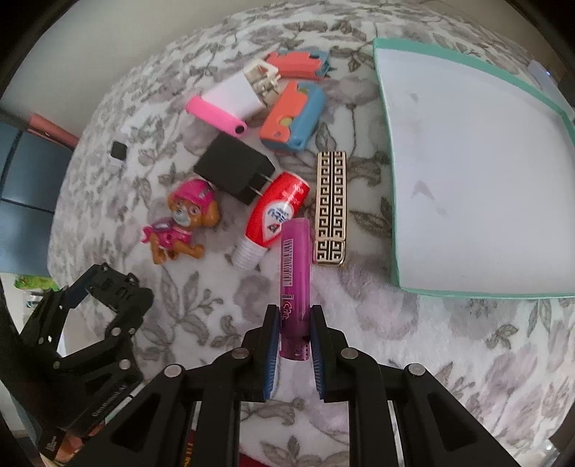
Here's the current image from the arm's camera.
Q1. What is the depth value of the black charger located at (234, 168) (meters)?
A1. It's roughly 0.148 meters from the lens.

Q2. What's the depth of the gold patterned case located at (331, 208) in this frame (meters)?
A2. 0.138 meters, roughly.

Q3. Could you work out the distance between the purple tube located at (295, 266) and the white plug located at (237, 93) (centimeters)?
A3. It comes to 14.5 centimeters.

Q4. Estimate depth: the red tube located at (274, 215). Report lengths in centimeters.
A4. Its depth is about 14.1 centimeters.

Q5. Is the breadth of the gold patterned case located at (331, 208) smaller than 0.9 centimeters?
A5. no

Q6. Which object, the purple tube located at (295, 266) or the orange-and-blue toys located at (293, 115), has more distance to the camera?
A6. That's the orange-and-blue toys.

